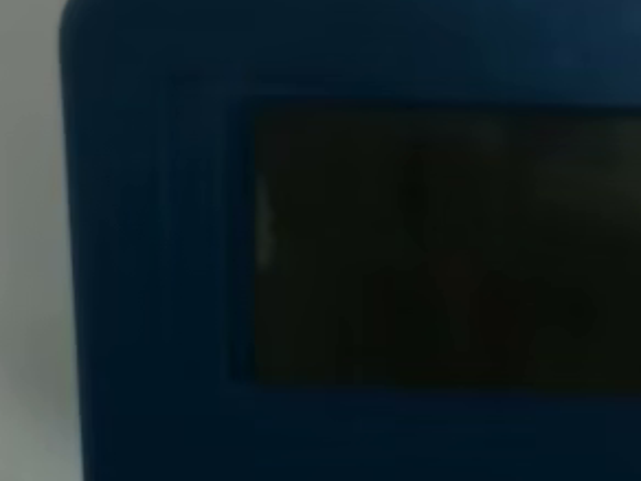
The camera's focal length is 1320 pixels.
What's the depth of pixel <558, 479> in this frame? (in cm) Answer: Measured from the camera, pixel <558, 479> is 8.8 cm away.
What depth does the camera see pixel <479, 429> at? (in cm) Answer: From where the picture was taken, pixel <479, 429> is about 8.7 cm away.
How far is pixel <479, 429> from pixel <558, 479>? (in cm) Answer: The Euclidean distance from pixel <479, 429> to pixel <558, 479> measures 0.6 cm.
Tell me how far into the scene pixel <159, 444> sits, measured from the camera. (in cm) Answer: The z-distance from the camera to pixel <159, 444> is 8.9 cm.
